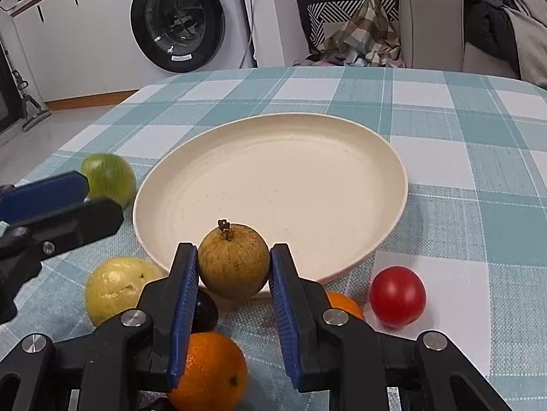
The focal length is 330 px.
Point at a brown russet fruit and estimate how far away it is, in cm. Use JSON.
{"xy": [233, 260], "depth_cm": 10.9}
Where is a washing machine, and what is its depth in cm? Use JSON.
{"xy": [183, 10], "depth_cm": 146.2}
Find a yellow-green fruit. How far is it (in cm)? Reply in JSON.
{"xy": [118, 286], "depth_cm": 14.8}
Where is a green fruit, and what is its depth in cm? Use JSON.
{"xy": [108, 176], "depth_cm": 26.0}
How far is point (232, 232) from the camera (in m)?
0.117
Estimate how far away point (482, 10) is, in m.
0.710
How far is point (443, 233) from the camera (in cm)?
18.6
